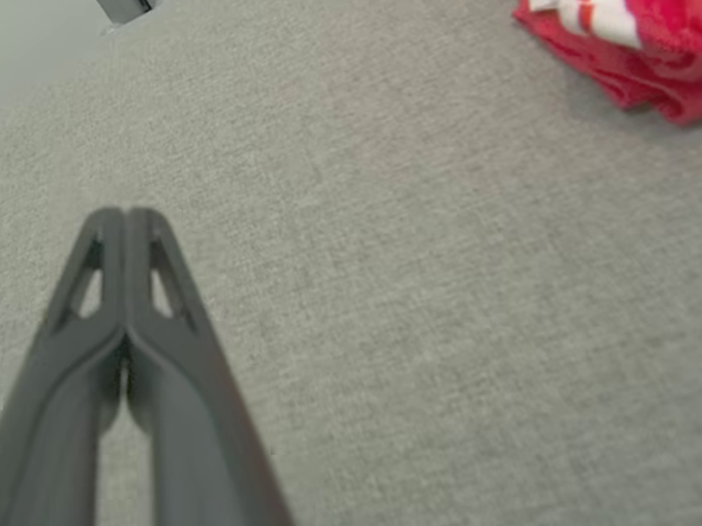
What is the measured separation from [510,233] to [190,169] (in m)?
0.12

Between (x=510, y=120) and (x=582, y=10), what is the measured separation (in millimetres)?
43

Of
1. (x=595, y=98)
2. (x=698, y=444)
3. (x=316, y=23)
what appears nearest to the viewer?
(x=698, y=444)

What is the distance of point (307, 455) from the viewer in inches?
7.26

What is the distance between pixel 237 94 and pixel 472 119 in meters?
0.10

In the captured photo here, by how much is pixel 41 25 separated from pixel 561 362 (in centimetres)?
65.7

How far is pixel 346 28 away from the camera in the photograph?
0.965 ft

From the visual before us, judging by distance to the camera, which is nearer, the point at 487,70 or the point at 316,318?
the point at 316,318

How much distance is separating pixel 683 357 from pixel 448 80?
0.383 ft

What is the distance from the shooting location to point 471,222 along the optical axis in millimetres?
213

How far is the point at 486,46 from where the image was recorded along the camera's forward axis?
10.13 inches

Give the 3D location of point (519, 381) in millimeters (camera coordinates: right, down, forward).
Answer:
(37, 27, 183)

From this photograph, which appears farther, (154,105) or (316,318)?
(154,105)

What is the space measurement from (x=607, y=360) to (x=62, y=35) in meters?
0.66

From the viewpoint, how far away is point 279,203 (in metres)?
0.24

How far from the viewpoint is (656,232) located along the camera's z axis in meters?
0.20

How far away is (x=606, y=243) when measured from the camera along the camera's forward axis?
0.652 ft

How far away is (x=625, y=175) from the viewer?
0.21m

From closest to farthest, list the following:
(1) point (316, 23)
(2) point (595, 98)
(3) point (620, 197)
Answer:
(3) point (620, 197), (2) point (595, 98), (1) point (316, 23)

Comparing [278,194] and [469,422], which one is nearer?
[469,422]

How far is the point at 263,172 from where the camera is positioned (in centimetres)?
25.1

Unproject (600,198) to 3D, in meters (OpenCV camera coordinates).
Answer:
(0.063, -0.018, 0.207)

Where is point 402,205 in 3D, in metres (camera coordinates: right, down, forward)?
(0.015, -0.018, 0.223)
